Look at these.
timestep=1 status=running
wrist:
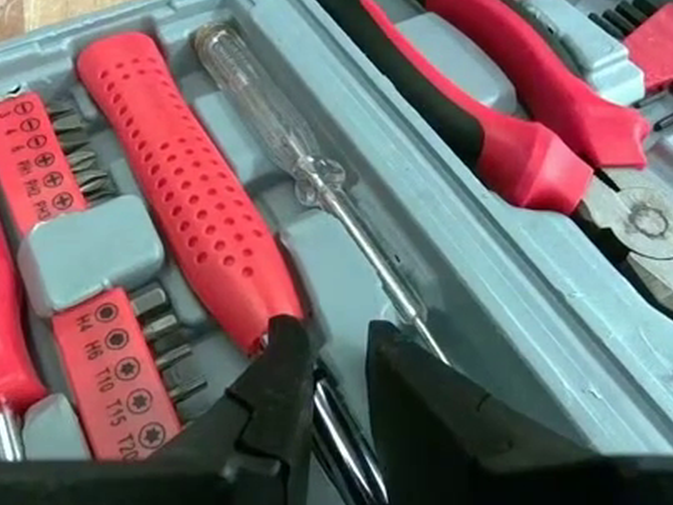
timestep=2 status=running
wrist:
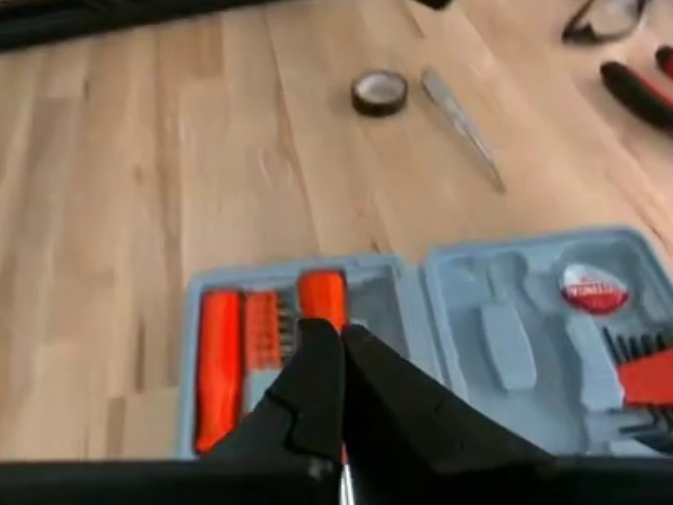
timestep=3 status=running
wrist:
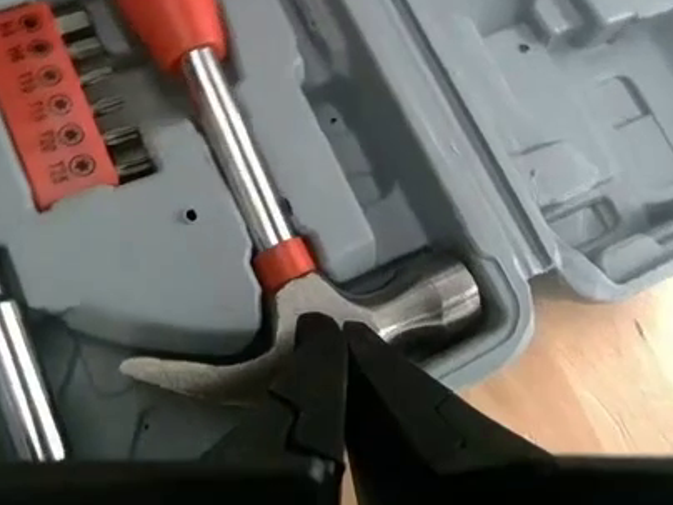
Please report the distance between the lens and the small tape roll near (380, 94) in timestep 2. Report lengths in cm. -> around 42.8 centimetres
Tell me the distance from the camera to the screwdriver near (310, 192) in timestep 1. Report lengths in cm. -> around 12.7 centimetres
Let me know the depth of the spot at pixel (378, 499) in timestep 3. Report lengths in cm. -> around 7.5 centimetres
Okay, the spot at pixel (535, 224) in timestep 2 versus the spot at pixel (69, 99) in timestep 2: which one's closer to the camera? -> the spot at pixel (535, 224) in timestep 2
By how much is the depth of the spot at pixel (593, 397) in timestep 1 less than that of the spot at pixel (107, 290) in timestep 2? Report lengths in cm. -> 22.1 centimetres
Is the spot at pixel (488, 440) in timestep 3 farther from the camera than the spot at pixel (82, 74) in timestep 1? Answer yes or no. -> no
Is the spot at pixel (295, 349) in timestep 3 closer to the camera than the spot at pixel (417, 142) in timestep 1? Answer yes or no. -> yes
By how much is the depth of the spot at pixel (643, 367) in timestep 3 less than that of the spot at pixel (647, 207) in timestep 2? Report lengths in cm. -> 21.7 centimetres
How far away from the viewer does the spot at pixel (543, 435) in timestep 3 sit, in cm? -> around 11.9 centimetres
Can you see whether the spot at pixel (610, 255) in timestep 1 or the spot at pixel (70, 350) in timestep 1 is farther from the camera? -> the spot at pixel (610, 255) in timestep 1
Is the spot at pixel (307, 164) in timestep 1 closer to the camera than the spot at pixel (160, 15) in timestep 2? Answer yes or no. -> yes
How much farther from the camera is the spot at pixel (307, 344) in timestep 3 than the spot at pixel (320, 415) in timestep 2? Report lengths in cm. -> 2.6 centimetres
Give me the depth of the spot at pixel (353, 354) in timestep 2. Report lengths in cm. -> around 9.0 centimetres
